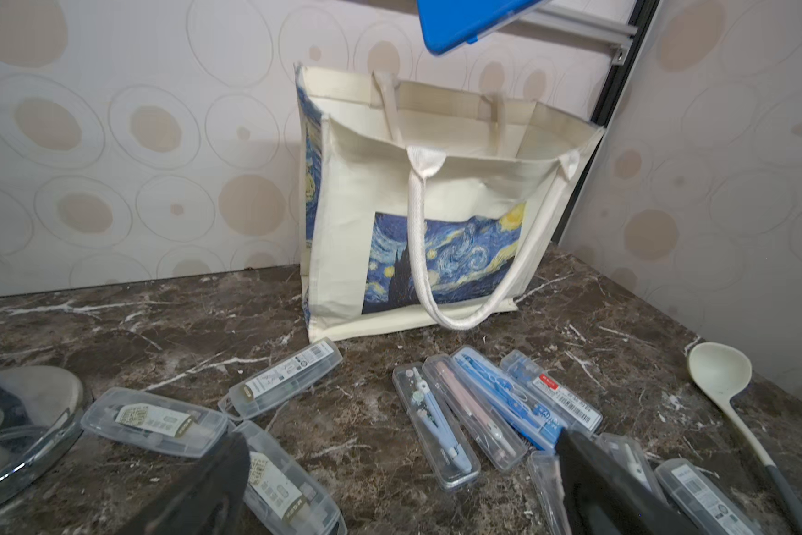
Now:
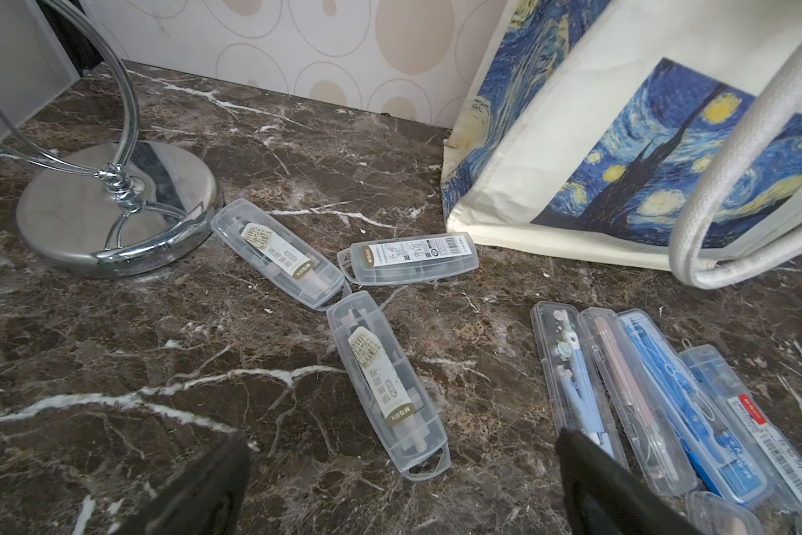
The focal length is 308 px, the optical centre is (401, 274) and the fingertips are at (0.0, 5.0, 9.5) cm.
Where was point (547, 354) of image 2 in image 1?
[408, 406]
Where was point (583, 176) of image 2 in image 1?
[373, 277]
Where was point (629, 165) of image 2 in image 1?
[394, 265]
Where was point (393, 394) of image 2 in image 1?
[284, 495]
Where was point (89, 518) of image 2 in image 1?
out of view
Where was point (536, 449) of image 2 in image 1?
[416, 484]
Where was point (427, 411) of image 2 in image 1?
[320, 497]
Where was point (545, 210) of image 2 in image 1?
[364, 304]
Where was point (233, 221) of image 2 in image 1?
[105, 412]
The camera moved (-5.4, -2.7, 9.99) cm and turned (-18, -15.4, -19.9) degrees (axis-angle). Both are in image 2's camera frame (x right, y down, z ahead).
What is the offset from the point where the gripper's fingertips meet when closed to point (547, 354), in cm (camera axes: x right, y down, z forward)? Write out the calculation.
Same point in image 1: (408, 406)
Lens distortion: small
With the camera's turn undone = (408, 406) rotated by (18, 15.4, 19.9) degrees = (461, 314)
Shift in x = 461 − 547 = -86 px
Pixels from centre = 461 − 401 = 60 px
Depth = (focal length × move right − pixels from centre × move ahead) / shift = (308 × (-5.4) − 60 × 9.99) / (-86) = (-1663.2 − 599.4) / (-86) = -2262.6 / (-86) = 26.3 cm
Right of the camera ≈ 12.5 cm
Down from the camera ≈ 6.4 cm
Offset = (right, down, depth) − fingertips = (12.5, 6.4, 26.3) − (0.0, 5.0, 9.5) = (12.5, 1.4, 16.8) cm
If I closed now, would that point be between the fingertips? no
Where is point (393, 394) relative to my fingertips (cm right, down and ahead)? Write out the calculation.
Same point in image 1: (284, 495)
Lens distortion: small, but non-square pixels can throw off triangulation
Depth by eye ≈ 22.3 cm
Right of the camera ≈ -0.6 cm
Down from the camera ≈ 8.1 cm
Offset = (right, down, depth) − fingertips = (-0.6, 8.1, 22.3) − (0.0, 5.0, 9.5) = (-0.6, 3.1, 12.8) cm
If I closed now, would that point be between the fingertips? no
